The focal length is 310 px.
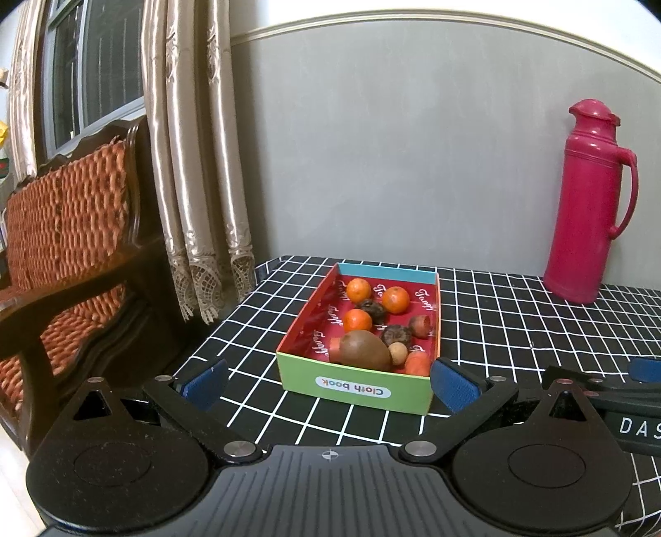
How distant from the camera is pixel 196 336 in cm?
77.1

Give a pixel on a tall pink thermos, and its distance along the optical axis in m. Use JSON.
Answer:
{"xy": [587, 203], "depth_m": 0.388}

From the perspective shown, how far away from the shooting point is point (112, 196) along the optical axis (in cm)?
64.7

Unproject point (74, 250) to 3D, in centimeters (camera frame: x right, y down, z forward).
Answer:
(-83.3, -11.0, 74.8)

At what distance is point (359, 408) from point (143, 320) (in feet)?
2.097

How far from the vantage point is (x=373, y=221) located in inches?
26.07

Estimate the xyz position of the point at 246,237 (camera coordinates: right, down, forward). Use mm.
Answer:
(-196, -109, 705)

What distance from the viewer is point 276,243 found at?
76.8 centimetres

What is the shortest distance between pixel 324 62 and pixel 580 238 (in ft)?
2.036

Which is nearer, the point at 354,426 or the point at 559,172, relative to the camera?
the point at 354,426

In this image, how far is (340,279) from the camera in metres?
0.518

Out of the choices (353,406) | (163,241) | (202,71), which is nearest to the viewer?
(353,406)

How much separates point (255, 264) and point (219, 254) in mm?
125

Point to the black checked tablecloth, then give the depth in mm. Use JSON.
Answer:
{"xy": [496, 331], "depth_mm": 418}

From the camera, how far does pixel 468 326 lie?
1.426ft

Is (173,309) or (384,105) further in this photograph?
(173,309)

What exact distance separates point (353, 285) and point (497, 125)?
432mm

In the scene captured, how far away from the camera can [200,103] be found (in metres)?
0.545

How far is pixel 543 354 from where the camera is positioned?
1.163 ft

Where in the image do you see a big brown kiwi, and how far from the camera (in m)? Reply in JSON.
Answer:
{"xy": [366, 350], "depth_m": 0.327}

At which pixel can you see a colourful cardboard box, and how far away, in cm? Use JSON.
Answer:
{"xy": [355, 388], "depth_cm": 30.4}
